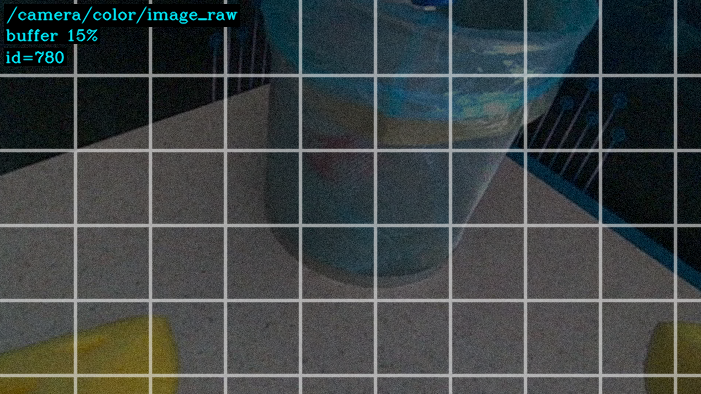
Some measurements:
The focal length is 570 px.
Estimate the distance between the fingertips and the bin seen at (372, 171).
The fingertips are 346 millimetres from the bin seen at (372, 171).
